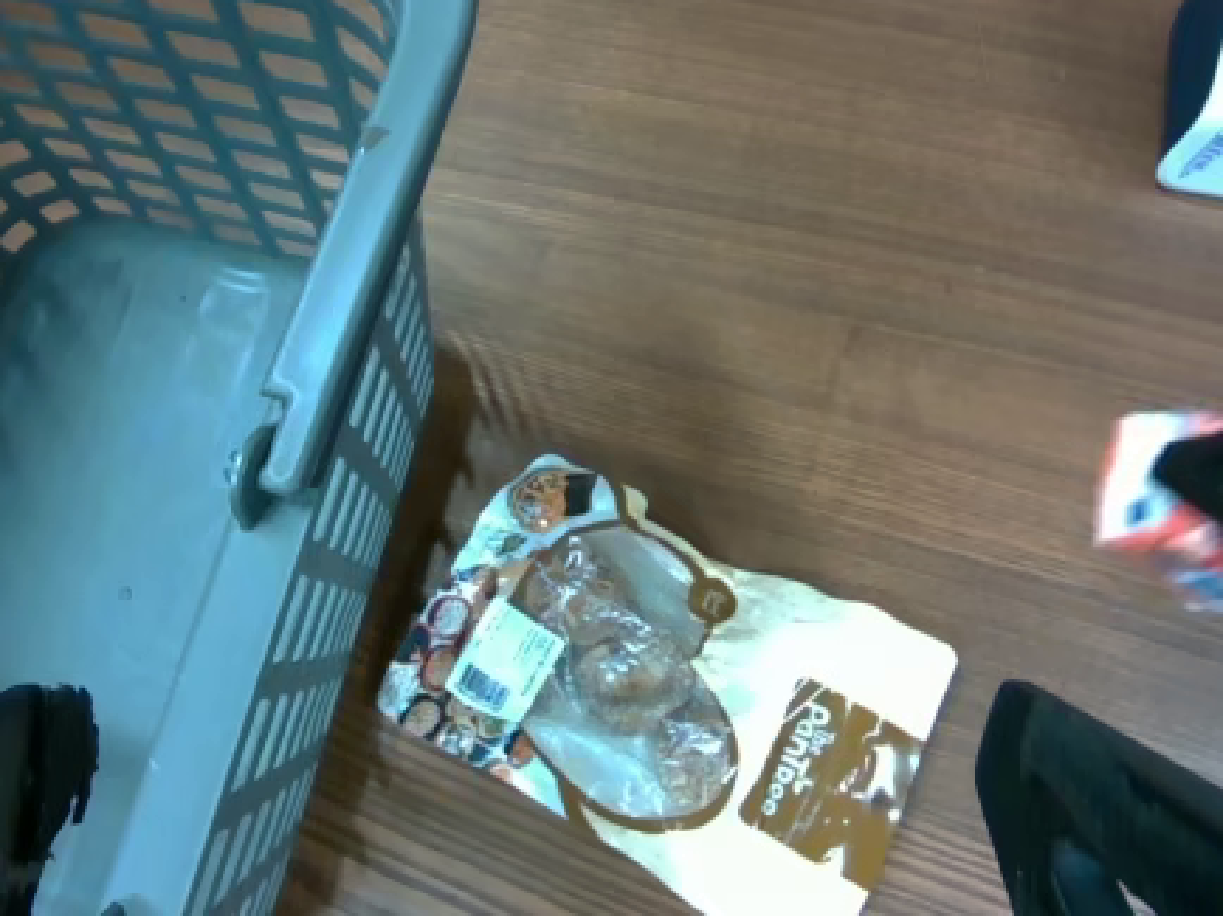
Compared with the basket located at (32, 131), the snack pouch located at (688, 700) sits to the right in the photo.
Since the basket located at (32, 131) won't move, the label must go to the left in the image to meet it.
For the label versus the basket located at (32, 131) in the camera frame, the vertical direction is down.
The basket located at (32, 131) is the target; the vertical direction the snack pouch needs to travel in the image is up.
